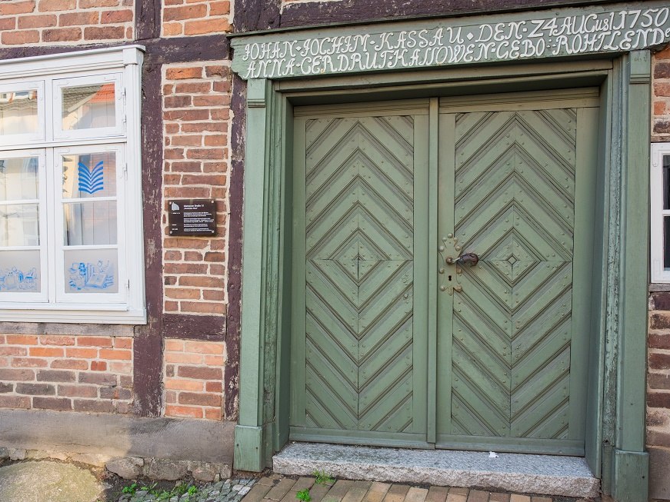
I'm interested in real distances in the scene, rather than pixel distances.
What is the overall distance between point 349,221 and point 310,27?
4.21ft

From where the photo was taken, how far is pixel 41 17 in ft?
12.3

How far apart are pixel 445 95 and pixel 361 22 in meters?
0.71

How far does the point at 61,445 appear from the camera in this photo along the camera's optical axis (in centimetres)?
374

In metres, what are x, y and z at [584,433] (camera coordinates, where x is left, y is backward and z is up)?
(-1.61, -3.31, -1.18)

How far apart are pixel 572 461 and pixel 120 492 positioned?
2.94 metres

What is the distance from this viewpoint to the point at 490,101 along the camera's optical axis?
341cm

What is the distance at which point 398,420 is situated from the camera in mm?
3569

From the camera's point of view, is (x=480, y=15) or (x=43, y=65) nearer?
(x=480, y=15)

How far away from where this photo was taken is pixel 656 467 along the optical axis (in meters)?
2.92

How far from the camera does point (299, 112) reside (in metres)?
3.66

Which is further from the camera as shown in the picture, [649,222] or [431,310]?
[431,310]

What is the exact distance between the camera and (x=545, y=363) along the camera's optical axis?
11.1 ft

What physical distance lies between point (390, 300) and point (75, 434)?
2403 millimetres

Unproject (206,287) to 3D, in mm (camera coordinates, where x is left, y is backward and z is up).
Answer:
(860, -3518, -247)

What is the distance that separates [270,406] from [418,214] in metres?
1.62

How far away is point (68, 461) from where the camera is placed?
3.73 m

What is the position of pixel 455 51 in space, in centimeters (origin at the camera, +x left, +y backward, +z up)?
(-73, -314, 121)

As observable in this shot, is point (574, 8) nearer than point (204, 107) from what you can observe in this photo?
Yes

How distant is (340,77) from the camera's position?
337cm

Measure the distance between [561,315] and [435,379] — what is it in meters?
0.92
